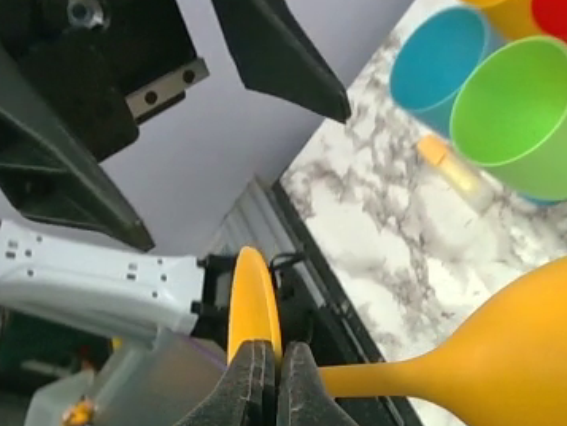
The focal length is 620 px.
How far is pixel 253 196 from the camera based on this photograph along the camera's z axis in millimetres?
892

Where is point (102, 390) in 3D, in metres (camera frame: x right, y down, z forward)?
(-0.304, 0.298, 1.031)

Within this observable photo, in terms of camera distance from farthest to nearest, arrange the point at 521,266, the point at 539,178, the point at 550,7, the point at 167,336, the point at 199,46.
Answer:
the point at 167,336 → the point at 199,46 → the point at 521,266 → the point at 550,7 → the point at 539,178

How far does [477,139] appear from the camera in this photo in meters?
0.403

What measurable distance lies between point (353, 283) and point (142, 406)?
1.415 feet

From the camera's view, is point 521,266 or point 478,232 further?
point 478,232

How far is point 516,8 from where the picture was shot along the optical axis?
1.350ft

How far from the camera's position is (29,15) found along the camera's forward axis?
243mm

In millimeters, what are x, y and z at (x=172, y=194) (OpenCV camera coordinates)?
(-155, -24, 884)

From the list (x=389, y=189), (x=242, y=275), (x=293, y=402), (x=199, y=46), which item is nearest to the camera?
(x=293, y=402)

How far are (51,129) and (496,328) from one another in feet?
0.489

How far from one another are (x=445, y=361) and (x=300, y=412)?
9.1 centimetres

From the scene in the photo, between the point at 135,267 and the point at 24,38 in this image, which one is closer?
the point at 24,38

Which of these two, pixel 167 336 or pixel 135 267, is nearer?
pixel 135 267

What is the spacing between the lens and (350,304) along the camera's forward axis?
65.1 cm

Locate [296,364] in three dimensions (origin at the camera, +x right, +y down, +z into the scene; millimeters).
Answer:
(2, 29, 117)

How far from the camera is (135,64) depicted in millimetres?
274

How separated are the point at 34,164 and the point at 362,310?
46.0cm

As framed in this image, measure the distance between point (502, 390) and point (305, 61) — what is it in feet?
0.435

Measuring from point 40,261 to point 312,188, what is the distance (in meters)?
0.356

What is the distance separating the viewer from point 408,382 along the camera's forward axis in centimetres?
17.1

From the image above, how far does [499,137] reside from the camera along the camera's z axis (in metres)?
0.414

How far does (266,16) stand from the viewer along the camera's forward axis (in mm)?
235
